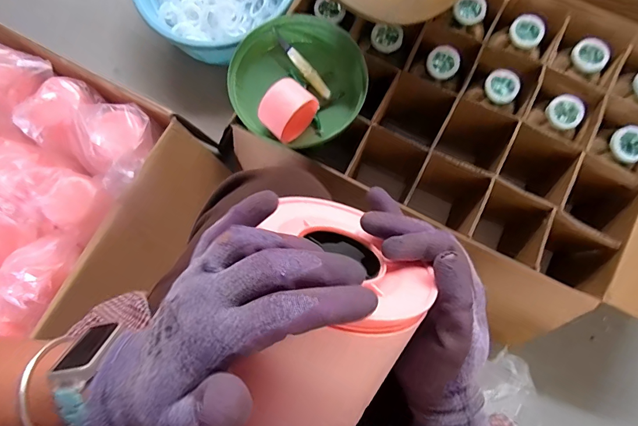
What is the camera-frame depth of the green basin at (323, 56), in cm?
65.9
